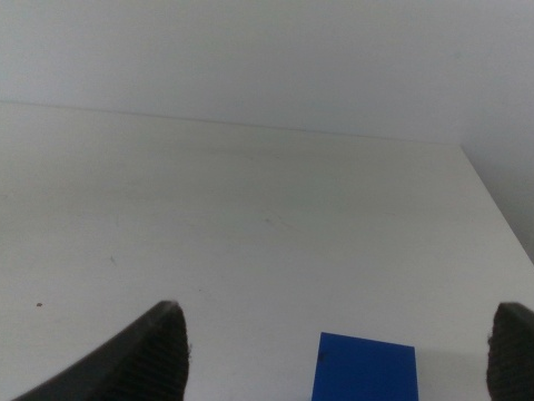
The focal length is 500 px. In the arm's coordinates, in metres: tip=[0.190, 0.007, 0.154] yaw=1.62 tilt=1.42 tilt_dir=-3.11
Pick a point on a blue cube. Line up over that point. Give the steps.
Blue cube: pixel (365, 372)
Where the gripper would land: below the image
Offset right in the image ≈ 0.032 m
Offset up in the image ≈ 0.090 m
Image right, in the arm's axes = (cos(yaw), sin(yaw)) = (cos(1.62), sin(1.62)) = (-0.049, 0.999)
Image up, in the arm's axes = (-sin(yaw), cos(yaw)) = (-0.999, -0.049)
Move = offset right × image right + offset up × image up = 0.032 × (-0.049, 0.999) + 0.090 × (-0.999, -0.049) = (-0.091, 0.028) m
New position = tip + move = (0.190, 0.007) + (-0.091, 0.028) = (0.099, 0.035) m
Distance to move = √((-0.091)² + 0.028²) = 0.095 m
Lined up to begin with (within 0.02 m)? 0.095 ≥ 0.02, so no
